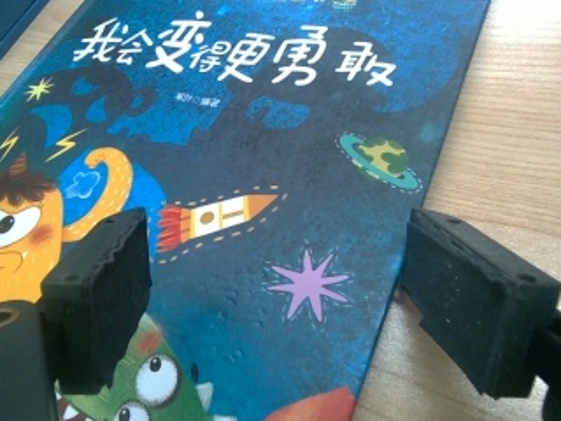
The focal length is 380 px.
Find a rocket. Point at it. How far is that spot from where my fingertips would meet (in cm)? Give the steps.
Where the fingertips would meet: at (273, 232), depth: about 11.2 cm
Rocket: at (184, 223), depth: about 13.1 cm
Forward = object depth - fingertip depth = 13.1 - 11.2 = 1.9 cm
Right of the fingertips: about -2.9 cm
Down from the fingertips: about -0.2 cm
Total distance = sqrt(forward^2 + right^2 + down^2) = sqrt(1.9^2 + (-2.9)^2 + (-0.2)^2) = 3.5 cm
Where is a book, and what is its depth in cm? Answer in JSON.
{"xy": [244, 118], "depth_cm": 14.9}
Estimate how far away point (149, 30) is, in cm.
19.8
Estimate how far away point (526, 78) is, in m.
0.131
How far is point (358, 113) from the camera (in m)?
0.135
